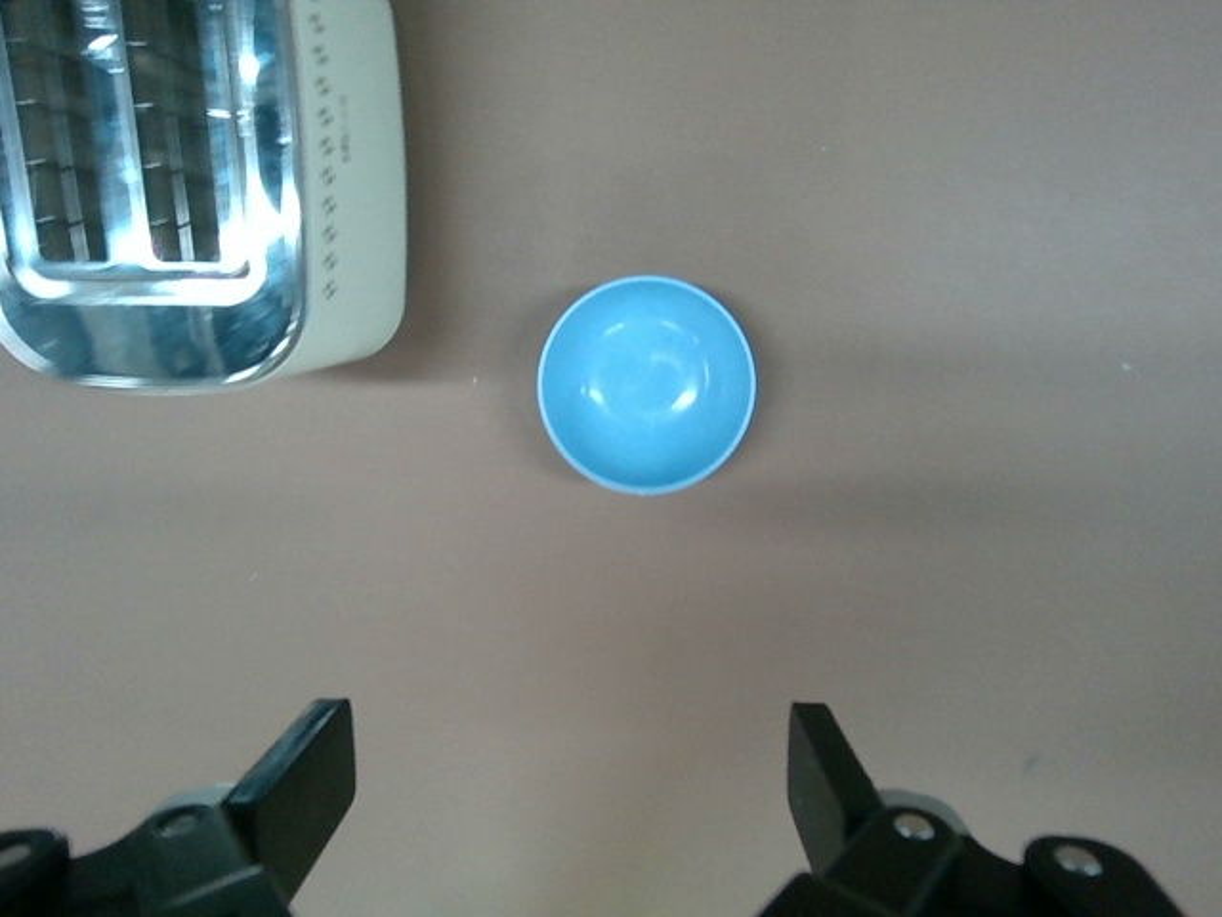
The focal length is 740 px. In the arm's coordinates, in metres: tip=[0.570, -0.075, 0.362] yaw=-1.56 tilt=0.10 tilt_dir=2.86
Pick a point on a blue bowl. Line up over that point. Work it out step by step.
Blue bowl: pixel (646, 367)
Going straight down, the gripper lands at: (615, 470)
Gap right in the image: about 0.022 m
Gap up in the image: about 0.066 m
Image right, in the arm's axes = (cos(yaw), sin(yaw)) = (cos(-1.56), sin(-1.56)) = (0.011, -1.000)
Image up, in the arm's axes = (-sin(yaw), cos(yaw)) = (1.000, 0.011)
Move = gap right * image right + gap up * image up = 0.022 * (0.011, -1.000) + 0.066 * (1.000, 0.011) = (0.066, -0.021) m
Target = tip + move = (0.570, -0.075) + (0.066, -0.021) = (0.636, -0.096) m
Length of the move = sqrt(0.066^2 + (-0.021)^2) = 0.069 m
Lined up already (within 0.02 m)? 0.069 >= 0.02, so no
